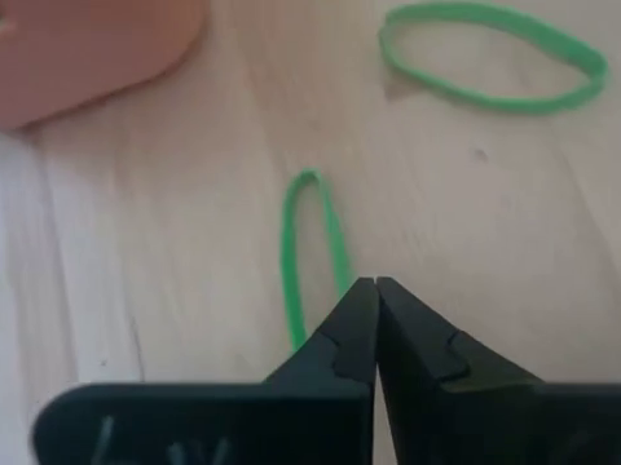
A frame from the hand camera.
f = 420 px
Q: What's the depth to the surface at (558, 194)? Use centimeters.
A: About 12.7 centimeters
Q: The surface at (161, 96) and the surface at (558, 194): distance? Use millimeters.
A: About 151 millimeters
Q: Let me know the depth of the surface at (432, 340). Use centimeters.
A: About 7.1 centimeters
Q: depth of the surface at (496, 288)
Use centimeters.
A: About 12.8 centimeters
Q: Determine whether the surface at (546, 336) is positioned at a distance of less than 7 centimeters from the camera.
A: No
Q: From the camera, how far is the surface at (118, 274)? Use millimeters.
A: About 164 millimeters
